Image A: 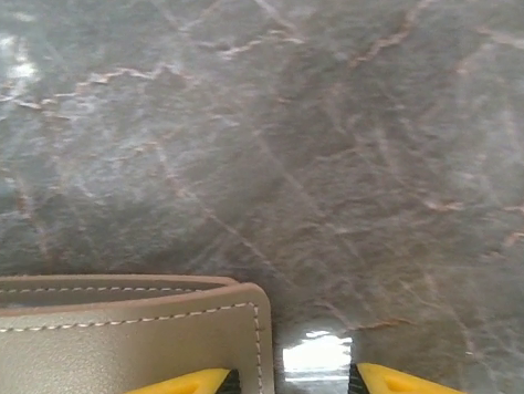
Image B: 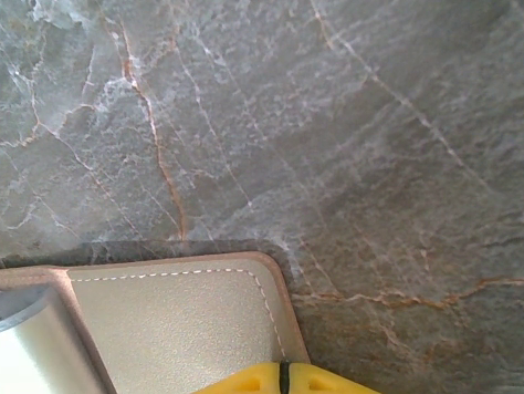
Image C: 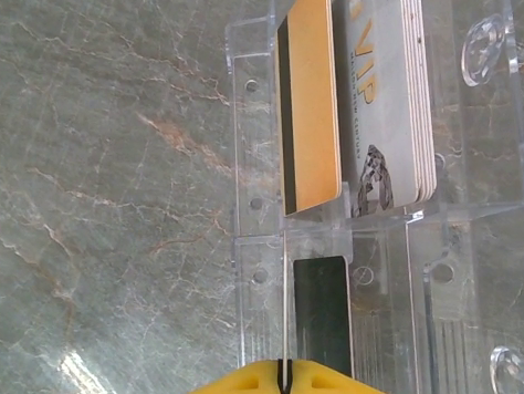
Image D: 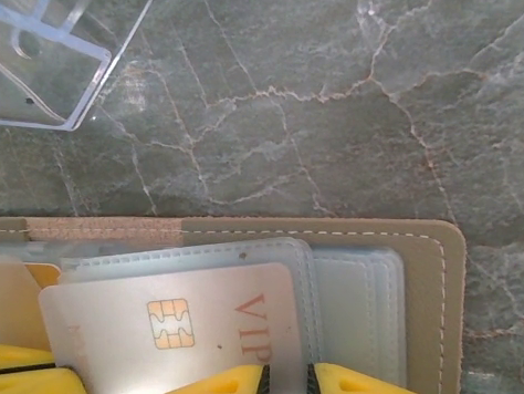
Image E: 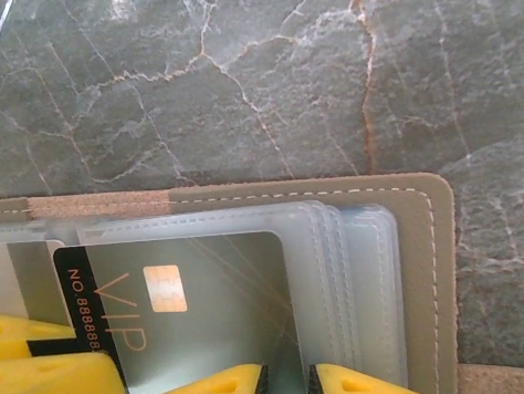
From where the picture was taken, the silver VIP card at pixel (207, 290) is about 9.1 centimetres away.
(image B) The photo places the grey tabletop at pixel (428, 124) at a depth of 6.1 centimetres.
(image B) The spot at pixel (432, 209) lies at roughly 6.5 centimetres from the camera.
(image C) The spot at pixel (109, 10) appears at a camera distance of 25.3 centimetres.
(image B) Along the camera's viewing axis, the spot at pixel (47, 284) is 12.1 centimetres out.
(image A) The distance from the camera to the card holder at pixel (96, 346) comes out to 8.4 centimetres.
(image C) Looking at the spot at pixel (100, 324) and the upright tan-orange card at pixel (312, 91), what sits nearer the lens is the upright tan-orange card at pixel (312, 91).
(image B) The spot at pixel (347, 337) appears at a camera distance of 8.2 centimetres.
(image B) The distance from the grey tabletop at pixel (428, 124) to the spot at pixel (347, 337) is 4.4 centimetres.
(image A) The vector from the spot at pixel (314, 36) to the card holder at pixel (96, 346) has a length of 7.1 centimetres.
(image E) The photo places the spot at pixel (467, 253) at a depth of 8.0 centimetres.
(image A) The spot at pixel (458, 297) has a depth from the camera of 8.5 centimetres.
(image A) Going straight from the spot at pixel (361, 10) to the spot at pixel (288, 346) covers 7.1 centimetres.
